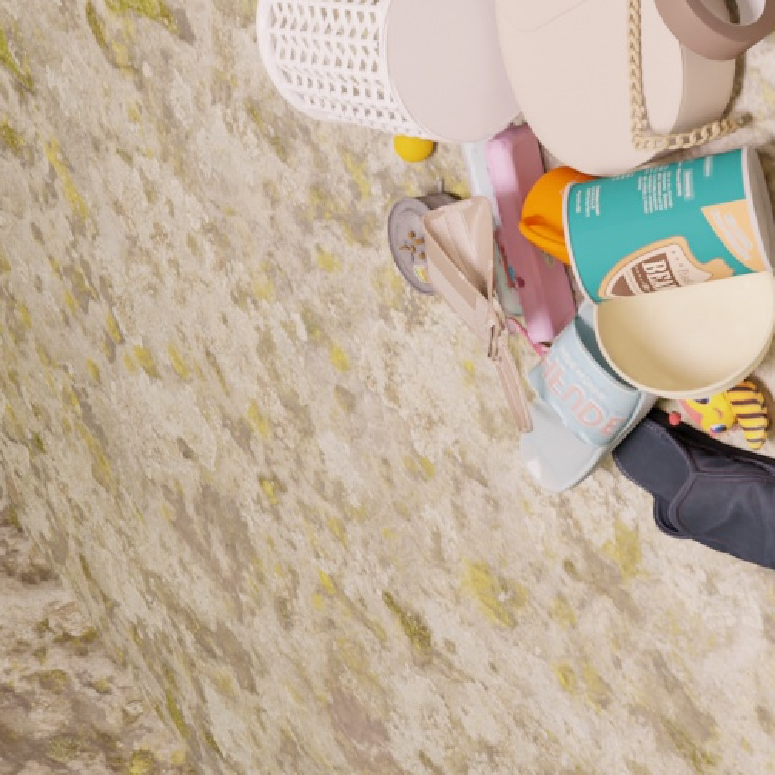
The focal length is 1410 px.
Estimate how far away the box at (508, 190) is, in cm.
133.9
